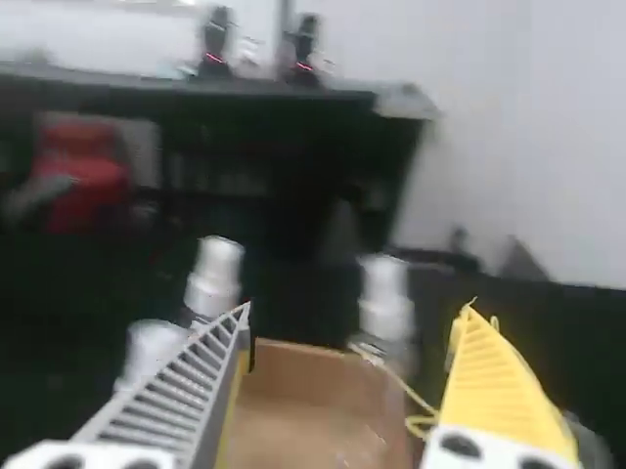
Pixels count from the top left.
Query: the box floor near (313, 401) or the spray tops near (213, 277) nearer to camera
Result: The spray tops
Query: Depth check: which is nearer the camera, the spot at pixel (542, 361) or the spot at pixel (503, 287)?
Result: The spot at pixel (542, 361)
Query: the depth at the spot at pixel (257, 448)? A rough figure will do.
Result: Approximately 0.30 m
